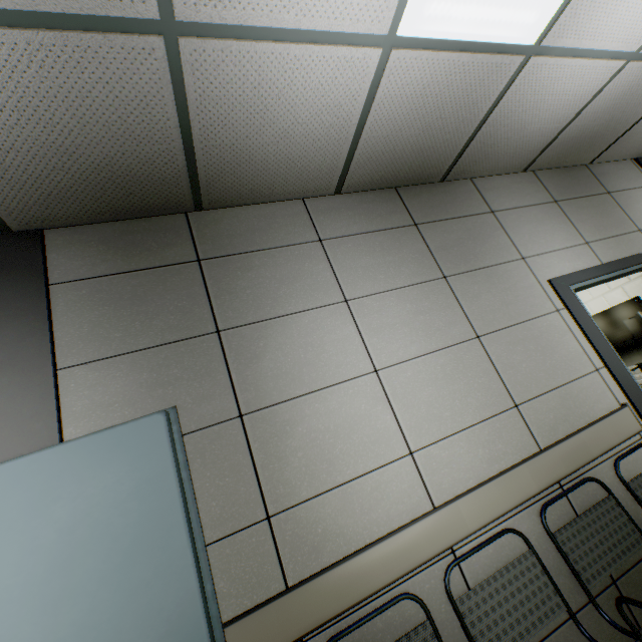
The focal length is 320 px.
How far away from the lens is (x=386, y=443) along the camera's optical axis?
1765 mm

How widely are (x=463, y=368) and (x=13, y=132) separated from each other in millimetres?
2574

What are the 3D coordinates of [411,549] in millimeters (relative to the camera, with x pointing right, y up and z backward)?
(436, -1095, -1540)

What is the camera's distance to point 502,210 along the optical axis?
2.82m

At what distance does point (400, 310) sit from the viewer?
2146 mm

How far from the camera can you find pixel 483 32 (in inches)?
66.2

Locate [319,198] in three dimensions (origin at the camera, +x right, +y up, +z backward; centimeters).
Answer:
(-1, 92, -240)

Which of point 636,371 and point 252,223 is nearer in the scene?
point 252,223

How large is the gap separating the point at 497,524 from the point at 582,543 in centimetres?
44

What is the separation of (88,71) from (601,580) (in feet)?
10.7

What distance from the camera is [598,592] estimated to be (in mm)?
1692

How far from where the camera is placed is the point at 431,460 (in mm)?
1781

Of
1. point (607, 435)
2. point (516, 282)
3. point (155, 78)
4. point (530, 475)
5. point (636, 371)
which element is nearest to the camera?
point (155, 78)

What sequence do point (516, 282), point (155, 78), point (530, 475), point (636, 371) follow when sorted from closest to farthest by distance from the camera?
point (155, 78) → point (530, 475) → point (516, 282) → point (636, 371)

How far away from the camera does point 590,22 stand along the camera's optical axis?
6.10 feet

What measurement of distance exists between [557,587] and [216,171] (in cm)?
280

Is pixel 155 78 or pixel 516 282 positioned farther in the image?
pixel 516 282

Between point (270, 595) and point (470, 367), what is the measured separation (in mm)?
1639

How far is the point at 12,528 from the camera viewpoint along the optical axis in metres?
1.17

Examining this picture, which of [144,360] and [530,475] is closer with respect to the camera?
[144,360]

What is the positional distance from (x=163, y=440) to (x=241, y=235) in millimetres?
1321

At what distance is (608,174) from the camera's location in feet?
11.4

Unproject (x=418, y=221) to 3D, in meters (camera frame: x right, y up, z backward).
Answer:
(0.77, 0.79, -2.53)
